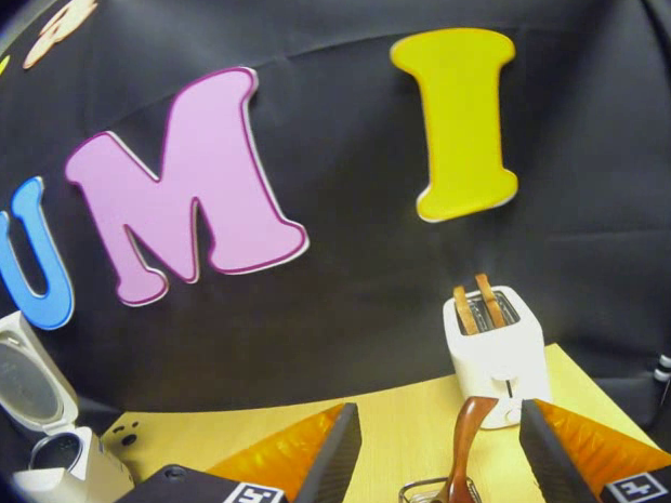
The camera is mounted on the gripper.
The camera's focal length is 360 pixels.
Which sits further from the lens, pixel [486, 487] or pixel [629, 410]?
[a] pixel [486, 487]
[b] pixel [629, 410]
[b] pixel [629, 410]

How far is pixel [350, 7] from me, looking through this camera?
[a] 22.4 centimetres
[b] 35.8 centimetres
[b] 35.8 centimetres

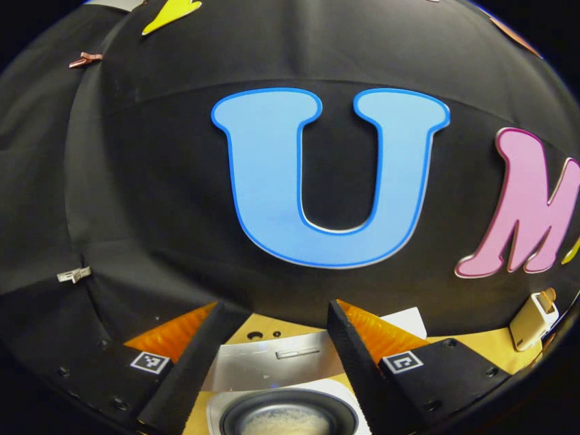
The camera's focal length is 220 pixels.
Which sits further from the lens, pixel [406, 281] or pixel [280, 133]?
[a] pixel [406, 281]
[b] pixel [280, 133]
[a] pixel [406, 281]

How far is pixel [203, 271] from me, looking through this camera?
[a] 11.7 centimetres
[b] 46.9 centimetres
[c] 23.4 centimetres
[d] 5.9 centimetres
[b] 46.9 centimetres

